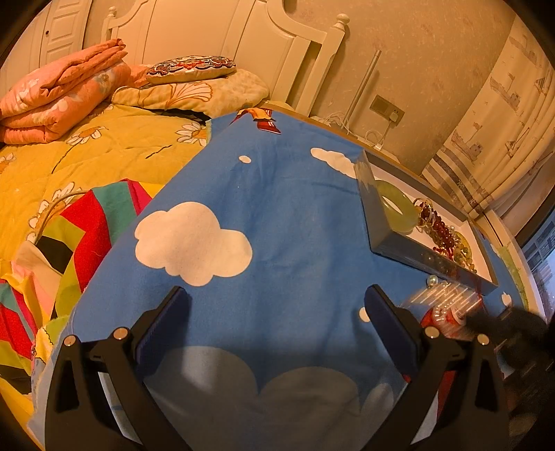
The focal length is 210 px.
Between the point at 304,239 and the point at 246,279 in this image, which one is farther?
the point at 304,239

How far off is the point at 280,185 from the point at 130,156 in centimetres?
41.6

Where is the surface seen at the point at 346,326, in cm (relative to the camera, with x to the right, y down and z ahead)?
(4.8, 6.7, 13.1)

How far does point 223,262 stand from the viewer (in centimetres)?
13.3

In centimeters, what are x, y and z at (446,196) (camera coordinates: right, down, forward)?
(74.0, -14.1, 70.7)

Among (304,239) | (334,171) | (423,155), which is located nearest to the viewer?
(304,239)

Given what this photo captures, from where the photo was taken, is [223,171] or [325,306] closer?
[325,306]

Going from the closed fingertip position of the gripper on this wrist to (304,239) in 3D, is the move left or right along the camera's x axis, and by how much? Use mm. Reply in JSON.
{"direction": "right", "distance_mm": 22}

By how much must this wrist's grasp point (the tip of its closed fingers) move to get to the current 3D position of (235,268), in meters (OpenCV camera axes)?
(-0.026, -0.009, 0.003)

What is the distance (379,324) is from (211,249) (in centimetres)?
10.9

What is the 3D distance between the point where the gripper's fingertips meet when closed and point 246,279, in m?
0.019

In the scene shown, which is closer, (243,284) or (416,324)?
(416,324)

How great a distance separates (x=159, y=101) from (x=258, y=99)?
0.393 m

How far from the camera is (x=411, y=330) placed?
0.067 m

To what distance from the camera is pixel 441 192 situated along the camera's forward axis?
2.338 ft

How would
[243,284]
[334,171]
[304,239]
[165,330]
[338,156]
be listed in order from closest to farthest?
1. [165,330]
2. [243,284]
3. [304,239]
4. [334,171]
5. [338,156]

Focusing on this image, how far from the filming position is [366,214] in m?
0.218

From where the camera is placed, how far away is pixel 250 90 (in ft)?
2.394

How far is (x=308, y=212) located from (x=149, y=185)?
30.4 cm

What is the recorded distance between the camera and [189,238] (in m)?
0.131

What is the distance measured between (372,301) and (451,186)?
36.74 inches

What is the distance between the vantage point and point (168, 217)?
13.4cm

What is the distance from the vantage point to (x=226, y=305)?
11.6cm

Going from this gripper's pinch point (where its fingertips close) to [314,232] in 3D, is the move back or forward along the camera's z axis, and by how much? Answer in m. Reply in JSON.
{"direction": "forward", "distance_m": 0.048}

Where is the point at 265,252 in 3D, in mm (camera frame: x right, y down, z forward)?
(-8, 16, 151)

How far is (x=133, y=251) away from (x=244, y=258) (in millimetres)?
75

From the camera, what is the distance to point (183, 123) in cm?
57.0
